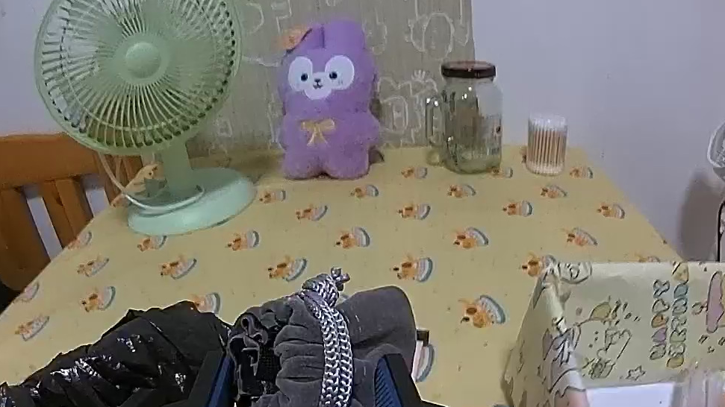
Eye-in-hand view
Comparing the black bag roll and the green fan, the smaller distance from the camera belongs to the black bag roll.
The estimated width of the purple plush is 12cm.
Checking the grey drawstring pouch against the purple plush, the one with less depth is the grey drawstring pouch.
